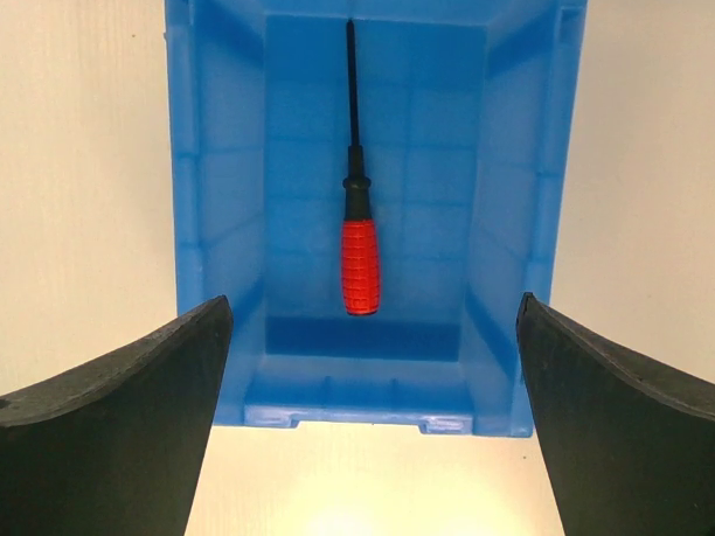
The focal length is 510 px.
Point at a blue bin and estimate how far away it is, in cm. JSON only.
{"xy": [467, 39], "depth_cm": 28.7}
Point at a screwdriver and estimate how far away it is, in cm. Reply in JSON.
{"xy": [358, 256], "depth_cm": 29.1}
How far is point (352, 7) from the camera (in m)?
0.272
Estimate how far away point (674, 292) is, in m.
0.321
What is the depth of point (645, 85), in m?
0.293
